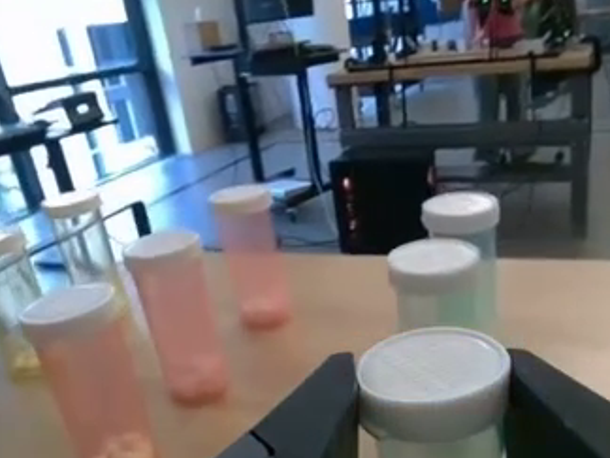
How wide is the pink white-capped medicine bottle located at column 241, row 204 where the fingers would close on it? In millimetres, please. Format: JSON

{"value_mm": 22}

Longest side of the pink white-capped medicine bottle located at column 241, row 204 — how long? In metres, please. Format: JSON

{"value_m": 0.066}

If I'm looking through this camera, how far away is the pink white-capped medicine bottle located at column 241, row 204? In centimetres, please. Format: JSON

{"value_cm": 25.5}

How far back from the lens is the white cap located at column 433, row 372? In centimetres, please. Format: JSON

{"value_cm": 9.7}

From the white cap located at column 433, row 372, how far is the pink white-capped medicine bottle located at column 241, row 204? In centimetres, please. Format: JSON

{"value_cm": 17.6}

